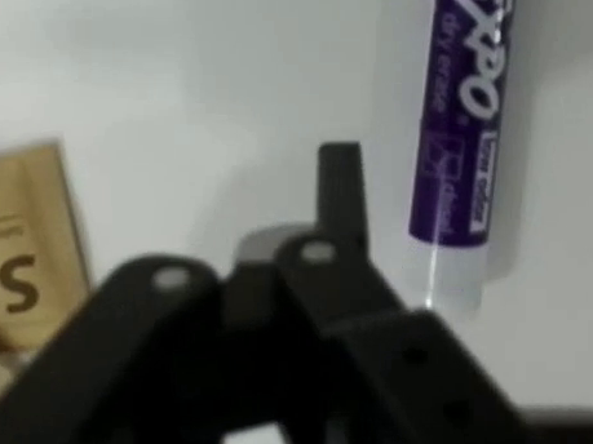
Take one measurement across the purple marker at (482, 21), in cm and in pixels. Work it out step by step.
Real span ≈ 1.5 cm
Edge pixels: (434, 16), (510, 24)
Span in pixels = √((510 − 434)² + (24 − 16)²) = 76 px
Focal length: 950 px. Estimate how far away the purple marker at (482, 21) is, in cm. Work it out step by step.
Depth = focal length × real span / span in pixels = 950 × 1.5 / 76 = 18.8 cm
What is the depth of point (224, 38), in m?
0.201
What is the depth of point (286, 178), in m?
0.207
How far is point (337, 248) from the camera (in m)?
0.126
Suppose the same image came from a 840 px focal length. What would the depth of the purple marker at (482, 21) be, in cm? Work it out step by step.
Depth = focal length × real span / span in pixels = 840 × 1.5 / 76 = 16.6 cm
